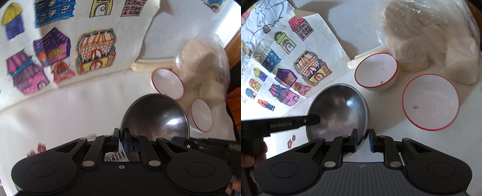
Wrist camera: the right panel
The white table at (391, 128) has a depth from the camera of 18.2 centimeters.
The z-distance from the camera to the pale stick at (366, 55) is 25.2 centimeters.
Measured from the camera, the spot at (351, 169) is 5.2 centimeters away.
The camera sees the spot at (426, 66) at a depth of 18.8 centimeters.
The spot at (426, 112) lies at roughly 16.4 centimeters from the camera.
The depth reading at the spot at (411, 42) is 15.0 centimeters.
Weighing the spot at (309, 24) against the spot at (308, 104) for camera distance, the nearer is the spot at (309, 24).
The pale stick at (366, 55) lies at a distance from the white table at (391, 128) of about 17.7 centimeters.
